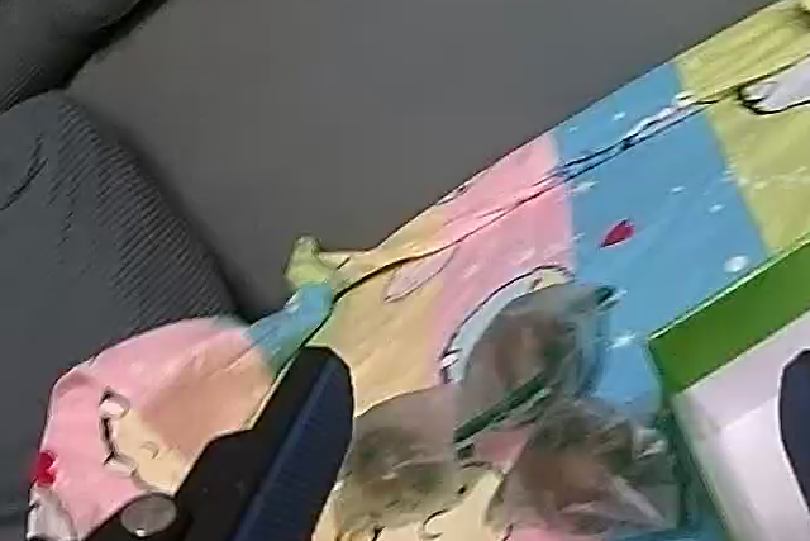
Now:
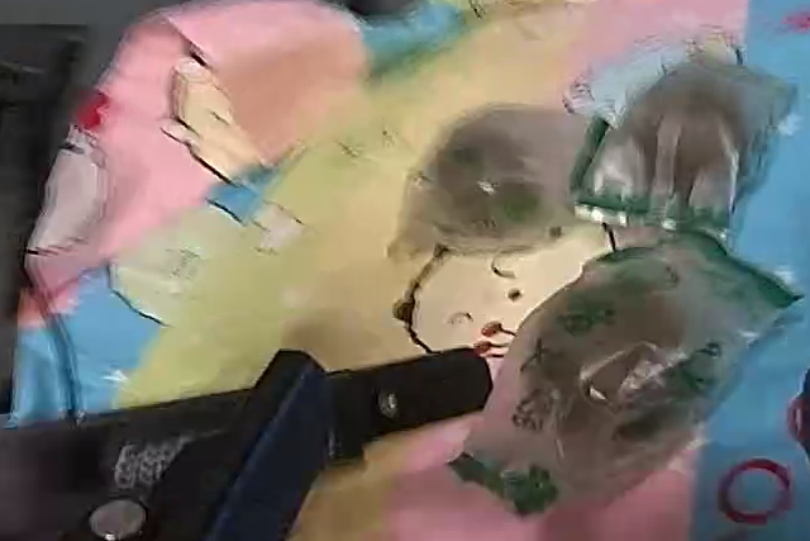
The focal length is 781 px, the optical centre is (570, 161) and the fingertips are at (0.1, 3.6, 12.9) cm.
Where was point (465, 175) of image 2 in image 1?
[372, 470]
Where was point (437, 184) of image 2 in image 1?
[352, 484]
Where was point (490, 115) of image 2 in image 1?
[378, 414]
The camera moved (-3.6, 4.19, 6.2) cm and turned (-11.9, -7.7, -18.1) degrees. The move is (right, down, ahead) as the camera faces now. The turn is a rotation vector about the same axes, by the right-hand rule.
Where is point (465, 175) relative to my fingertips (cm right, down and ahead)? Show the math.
Match in image 1: (372, 470)
Lens distortion: too large to triangulate
Depth by eye ≈ 34.1 cm
Right of the camera = (x - centre x) * depth / focal length = (465 - 570) * 34.1 / 781 = -4.6 cm
Down from the camera = (y - centre y) * depth / focal length = (175 - 161) * 34.1 / 781 = 0.6 cm
Offset = (right, down, depth) - fingertips = (-4.6, 0.6, 34.1) - (0.1, 3.6, 12.9) = (-4.7, -3.0, 21.2) cm
Between the fingers? no
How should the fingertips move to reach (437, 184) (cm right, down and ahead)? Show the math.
Match in image 1: (352, 484)
Lens distortion: too large to triangulate
Depth by eye ≈ 35.0 cm
Right of the camera = (x - centre x) * depth / focal length = (437 - 570) * 35.0 / 781 = -6.0 cm
Down from the camera = (y - centre y) * depth / focal length = (184 - 161) * 35.0 / 781 = 1.0 cm
Offset = (right, down, depth) - fingertips = (-6.0, 1.0, 35.0) - (0.1, 3.6, 12.9) = (-6.1, -2.6, 22.1) cm
Between the fingers? no
